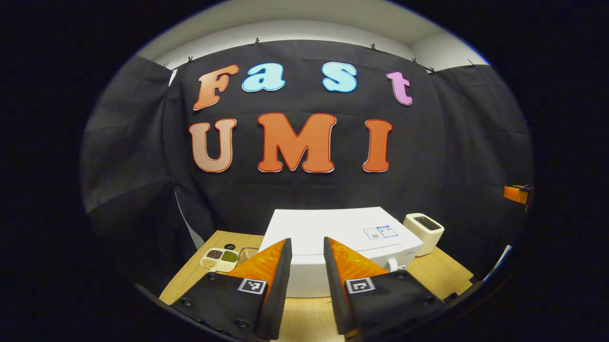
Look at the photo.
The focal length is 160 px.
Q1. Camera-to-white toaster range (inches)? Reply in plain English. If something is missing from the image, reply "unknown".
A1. 17.7 inches, roughly.

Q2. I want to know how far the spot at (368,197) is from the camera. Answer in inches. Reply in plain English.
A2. That's 29.9 inches.

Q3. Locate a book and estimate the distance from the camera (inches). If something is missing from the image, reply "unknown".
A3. unknown

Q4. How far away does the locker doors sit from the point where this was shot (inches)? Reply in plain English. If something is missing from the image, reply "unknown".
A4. unknown

